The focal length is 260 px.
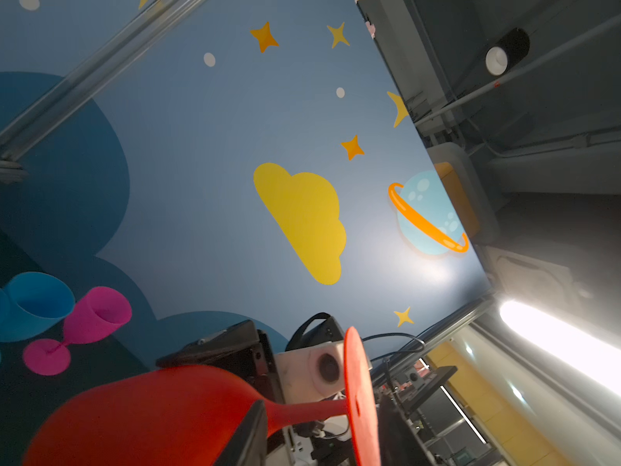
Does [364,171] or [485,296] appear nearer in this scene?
[364,171]

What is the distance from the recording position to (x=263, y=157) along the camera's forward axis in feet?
2.221

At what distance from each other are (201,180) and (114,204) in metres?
0.212

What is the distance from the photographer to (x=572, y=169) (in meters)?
1.838

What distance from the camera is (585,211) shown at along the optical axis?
2202mm

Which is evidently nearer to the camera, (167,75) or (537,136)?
(167,75)

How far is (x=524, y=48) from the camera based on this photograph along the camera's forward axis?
1.502 m

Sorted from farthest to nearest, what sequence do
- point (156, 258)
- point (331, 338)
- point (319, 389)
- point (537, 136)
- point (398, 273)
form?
point (537, 136)
point (398, 273)
point (156, 258)
point (331, 338)
point (319, 389)

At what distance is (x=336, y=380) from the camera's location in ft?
0.665

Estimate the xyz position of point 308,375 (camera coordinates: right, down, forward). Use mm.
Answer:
(-2, 115, 215)

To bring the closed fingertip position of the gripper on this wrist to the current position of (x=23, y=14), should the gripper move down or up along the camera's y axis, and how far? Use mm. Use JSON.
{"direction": "up", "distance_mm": 371}

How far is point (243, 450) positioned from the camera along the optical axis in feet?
0.223

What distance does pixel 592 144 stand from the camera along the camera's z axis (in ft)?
5.582

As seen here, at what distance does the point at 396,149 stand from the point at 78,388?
0.876m

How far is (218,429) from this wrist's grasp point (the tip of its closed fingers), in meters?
0.081

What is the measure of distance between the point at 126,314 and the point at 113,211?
0.259m

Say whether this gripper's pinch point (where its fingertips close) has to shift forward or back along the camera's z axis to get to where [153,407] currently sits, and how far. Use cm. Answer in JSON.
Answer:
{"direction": "forward", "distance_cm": 5.2}

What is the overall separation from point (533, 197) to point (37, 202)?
339.9 centimetres

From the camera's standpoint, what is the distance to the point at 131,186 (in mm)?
666

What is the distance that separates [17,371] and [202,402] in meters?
0.586

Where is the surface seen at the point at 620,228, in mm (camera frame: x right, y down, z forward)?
(2475, -33, 1999)

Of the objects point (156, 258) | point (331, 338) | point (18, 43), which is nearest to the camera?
point (331, 338)

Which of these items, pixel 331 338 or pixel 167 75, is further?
pixel 167 75

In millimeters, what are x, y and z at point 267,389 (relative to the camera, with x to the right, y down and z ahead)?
(-36, 122, 209)

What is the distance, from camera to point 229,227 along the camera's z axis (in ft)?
2.292

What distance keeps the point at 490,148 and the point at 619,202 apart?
103.9 centimetres

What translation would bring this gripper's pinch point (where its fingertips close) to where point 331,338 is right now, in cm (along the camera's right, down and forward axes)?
(2.1, 5.6, 20.8)
